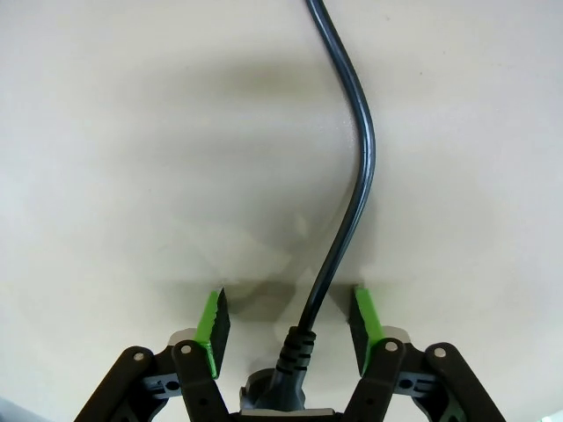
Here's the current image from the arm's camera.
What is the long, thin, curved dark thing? It is a cable.
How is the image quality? Bright and slightly soft
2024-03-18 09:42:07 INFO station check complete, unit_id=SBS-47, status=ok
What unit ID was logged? SBS-47
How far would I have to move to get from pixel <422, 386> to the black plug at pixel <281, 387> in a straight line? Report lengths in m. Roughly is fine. 0.07 m
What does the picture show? A gripper with two black and green fingers is over a pale surface, with a dark cable running up between them.
